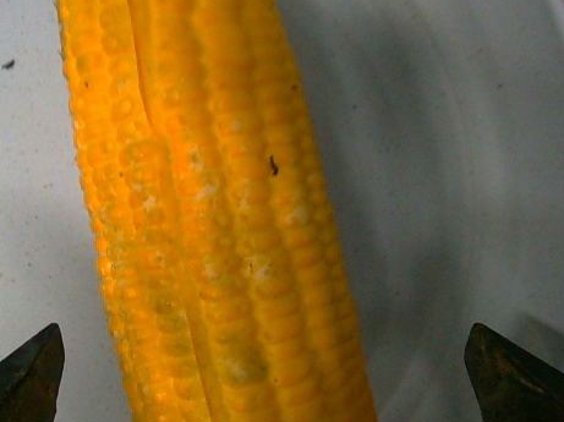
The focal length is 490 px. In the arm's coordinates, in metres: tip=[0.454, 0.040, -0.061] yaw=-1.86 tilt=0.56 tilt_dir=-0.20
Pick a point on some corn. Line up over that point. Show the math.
Corn: pixel (203, 209)
Where the gripper would land: (253, 336)
Offset right in the image: about -0.009 m
Offset up in the image: about 0.026 m
Image right, in the arm's axes = (cos(yaw), sin(yaw)) = (cos(-1.86), sin(-1.86)) = (-0.285, -0.958)
Image up, in the arm's axes = (-sin(yaw), cos(yaw)) = (0.958, -0.285)
Move = offset right * image right + offset up * image up = -0.009 * (-0.285, -0.958) + 0.026 * (0.958, -0.285) = (0.027, 0.001) m
Target = tip + move = (0.454, 0.040) + (0.027, 0.001) = (0.481, 0.041) m
Length of the move = sqrt(0.027^2 + 0.001^2) = 0.027 m
Lined up to begin with (within 0.02 m)? 0.027 >= 0.02, so no
